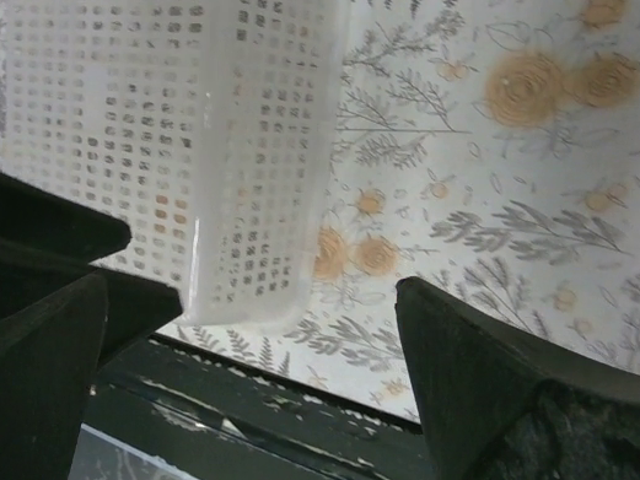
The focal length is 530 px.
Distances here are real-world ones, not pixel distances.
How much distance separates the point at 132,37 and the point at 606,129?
36.3cm

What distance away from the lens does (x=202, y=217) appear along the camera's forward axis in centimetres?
44.0

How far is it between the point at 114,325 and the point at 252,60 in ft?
0.90

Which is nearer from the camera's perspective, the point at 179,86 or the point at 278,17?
the point at 278,17

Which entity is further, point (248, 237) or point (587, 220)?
point (248, 237)

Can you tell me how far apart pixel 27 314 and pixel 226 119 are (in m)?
0.33

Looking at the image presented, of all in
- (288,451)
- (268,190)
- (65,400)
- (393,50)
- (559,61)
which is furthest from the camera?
(288,451)

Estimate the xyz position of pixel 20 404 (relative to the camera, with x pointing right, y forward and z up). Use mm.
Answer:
(-55, 91, -30)

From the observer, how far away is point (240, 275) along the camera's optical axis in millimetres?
434

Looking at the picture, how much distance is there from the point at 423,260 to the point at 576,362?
0.926ft

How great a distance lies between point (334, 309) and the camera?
0.41 m

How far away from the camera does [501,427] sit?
0.304 ft

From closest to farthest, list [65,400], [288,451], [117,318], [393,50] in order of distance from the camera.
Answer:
[65,400], [117,318], [393,50], [288,451]

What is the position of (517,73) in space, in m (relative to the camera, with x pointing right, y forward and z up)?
(0.117, 0.332, 0.101)

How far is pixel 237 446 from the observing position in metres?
0.46

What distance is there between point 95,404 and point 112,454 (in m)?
0.06

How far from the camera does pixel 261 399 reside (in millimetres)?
448

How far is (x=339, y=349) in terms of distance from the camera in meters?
0.41

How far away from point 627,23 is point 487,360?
0.29 meters

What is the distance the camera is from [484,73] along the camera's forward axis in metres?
0.34

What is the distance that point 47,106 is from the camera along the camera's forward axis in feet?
1.61

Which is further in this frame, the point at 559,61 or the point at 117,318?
the point at 559,61

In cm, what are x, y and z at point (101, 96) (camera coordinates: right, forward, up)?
(-20.1, 46.3, 13.2)
